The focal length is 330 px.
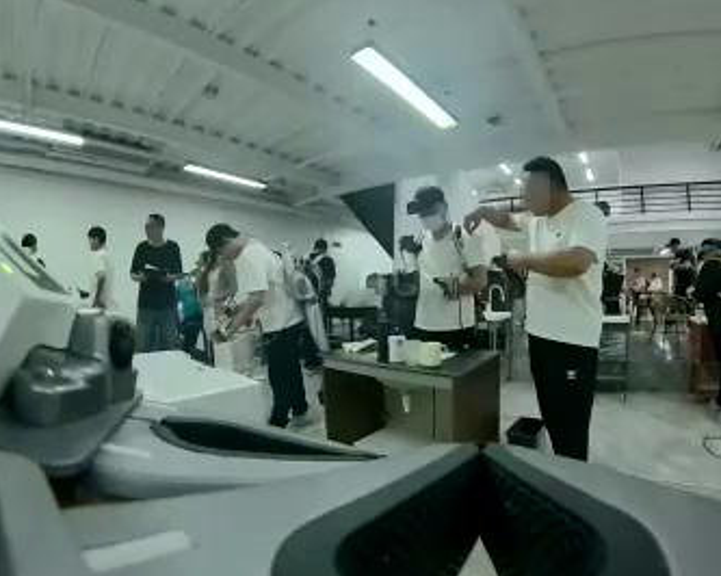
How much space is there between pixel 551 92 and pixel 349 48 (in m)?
1.630

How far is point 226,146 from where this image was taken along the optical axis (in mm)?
4053

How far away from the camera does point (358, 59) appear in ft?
6.351

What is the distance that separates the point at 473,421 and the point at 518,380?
93.22 inches

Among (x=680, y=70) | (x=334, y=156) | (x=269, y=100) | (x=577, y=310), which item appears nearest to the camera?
(x=577, y=310)

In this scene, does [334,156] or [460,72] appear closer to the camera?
[460,72]

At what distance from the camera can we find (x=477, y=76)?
2.326 m

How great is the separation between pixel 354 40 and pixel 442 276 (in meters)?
1.863

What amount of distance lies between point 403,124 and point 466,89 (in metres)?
0.966

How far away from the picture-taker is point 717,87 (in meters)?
1.384

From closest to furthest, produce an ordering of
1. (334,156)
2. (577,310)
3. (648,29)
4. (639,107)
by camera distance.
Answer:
1. (577,310)
2. (648,29)
3. (639,107)
4. (334,156)

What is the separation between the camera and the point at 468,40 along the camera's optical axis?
1926 millimetres

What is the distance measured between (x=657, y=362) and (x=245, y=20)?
4.471 m

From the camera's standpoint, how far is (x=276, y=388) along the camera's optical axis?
99.36 inches

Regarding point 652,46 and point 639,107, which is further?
point 639,107

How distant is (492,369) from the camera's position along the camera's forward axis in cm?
141.5

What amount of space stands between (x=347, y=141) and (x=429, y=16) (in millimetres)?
2242

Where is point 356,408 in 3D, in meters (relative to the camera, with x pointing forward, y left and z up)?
(1.840, 0.047, -0.670)

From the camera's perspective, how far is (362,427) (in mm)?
1866

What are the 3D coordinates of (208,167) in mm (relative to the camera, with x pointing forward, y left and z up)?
(4227, 1999, 1487)

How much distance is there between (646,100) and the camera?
1.948 meters

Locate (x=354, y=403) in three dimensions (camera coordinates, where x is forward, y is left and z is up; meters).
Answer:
(1.826, 0.057, -0.639)

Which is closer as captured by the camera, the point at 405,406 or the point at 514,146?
the point at 405,406
